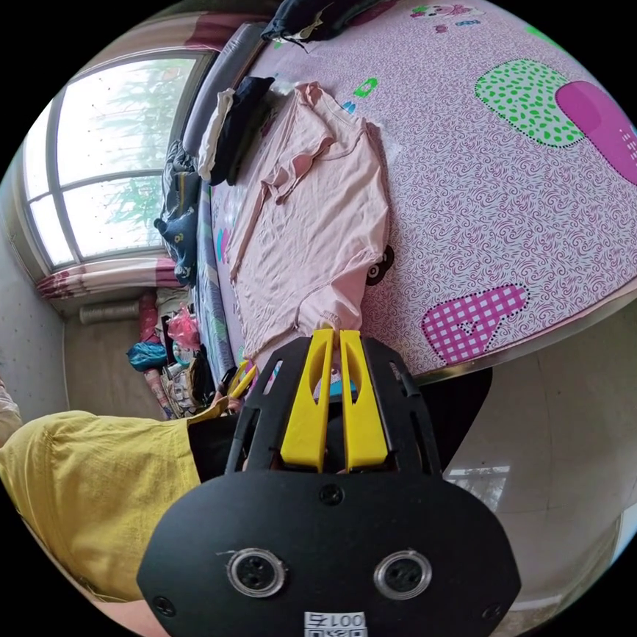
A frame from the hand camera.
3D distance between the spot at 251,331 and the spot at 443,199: 21 in.
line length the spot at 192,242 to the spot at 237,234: 29 in.
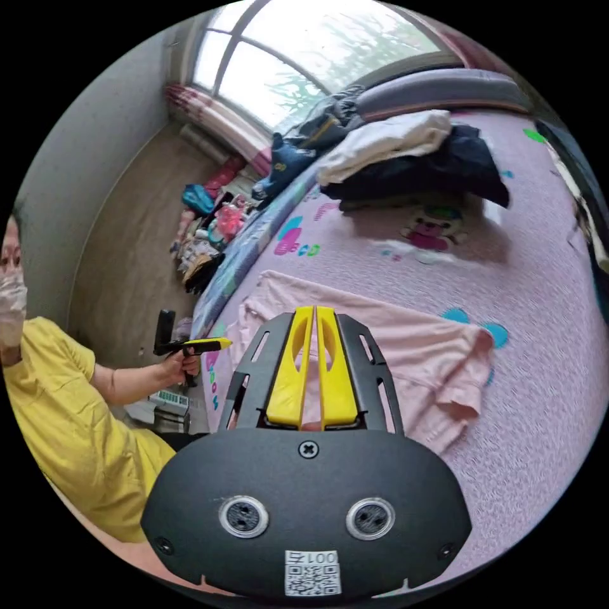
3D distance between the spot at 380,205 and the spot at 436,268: 8 in.
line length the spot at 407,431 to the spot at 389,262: 10 in.
